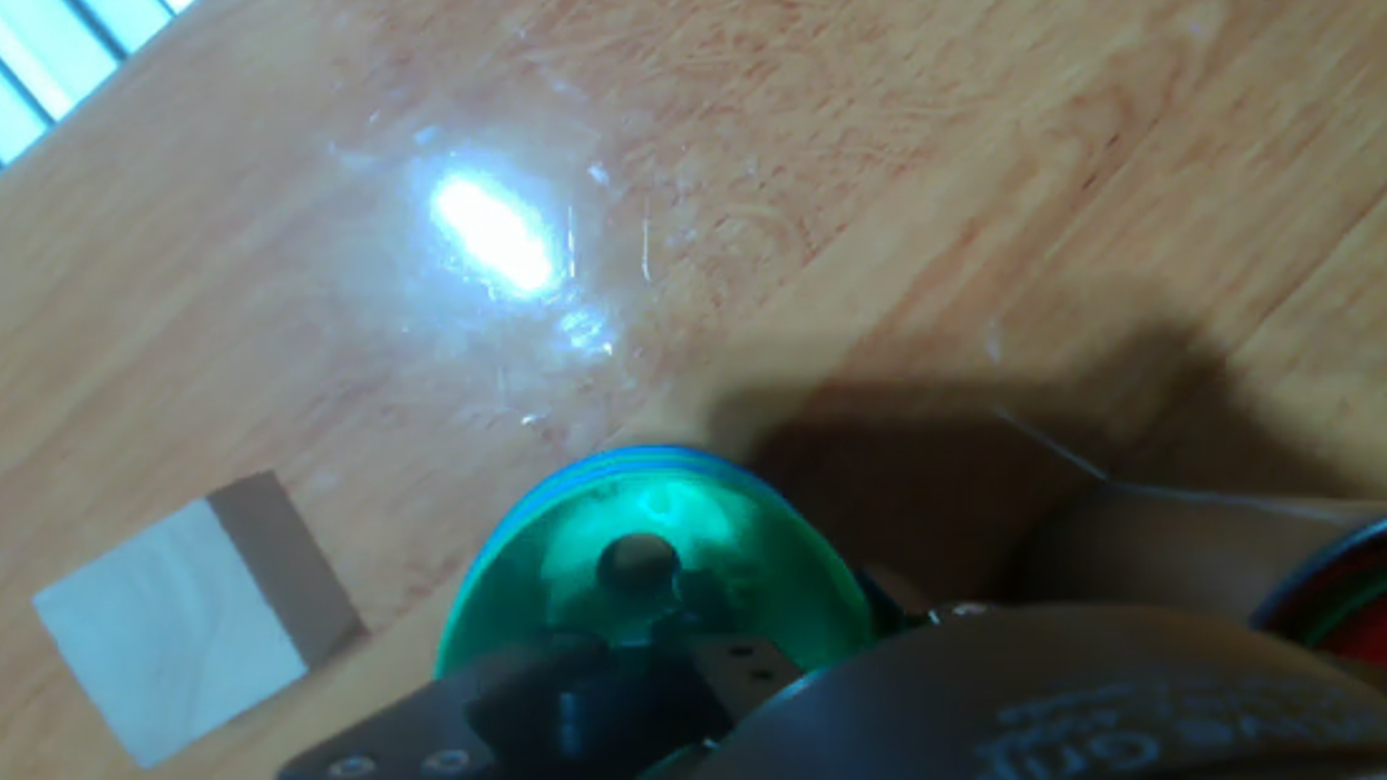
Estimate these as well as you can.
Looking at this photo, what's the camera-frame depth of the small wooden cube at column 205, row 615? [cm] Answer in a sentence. The small wooden cube at column 205, row 615 has a depth from the camera of 26.6cm.
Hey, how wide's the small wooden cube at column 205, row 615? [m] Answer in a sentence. The true width of the small wooden cube at column 205, row 615 is 0.063m.
